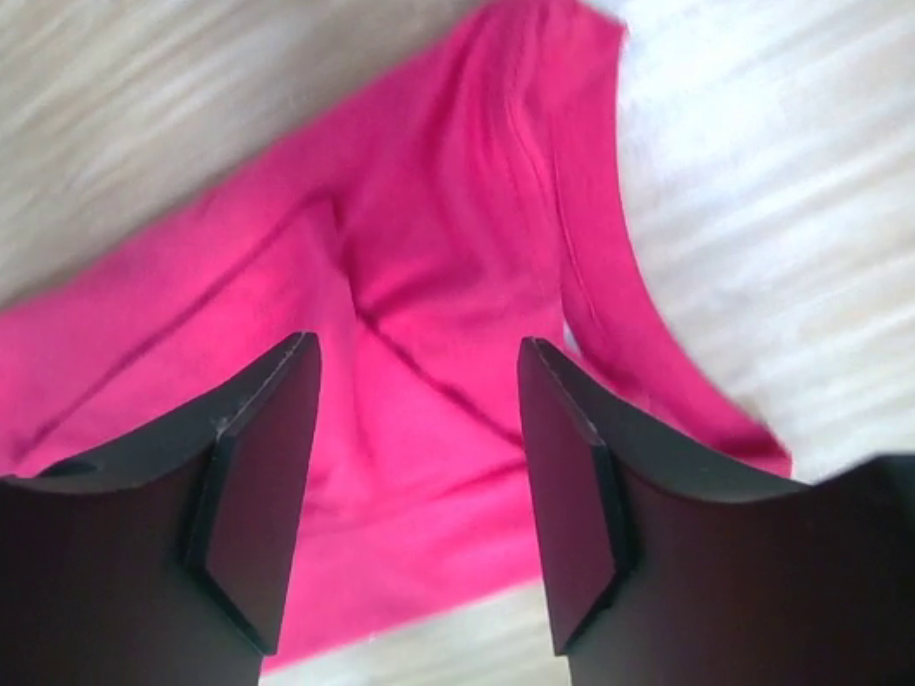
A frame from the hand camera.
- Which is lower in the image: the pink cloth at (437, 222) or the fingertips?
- the fingertips
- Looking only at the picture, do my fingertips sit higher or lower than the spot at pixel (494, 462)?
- higher
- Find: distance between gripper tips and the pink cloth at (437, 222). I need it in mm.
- 60 millimeters
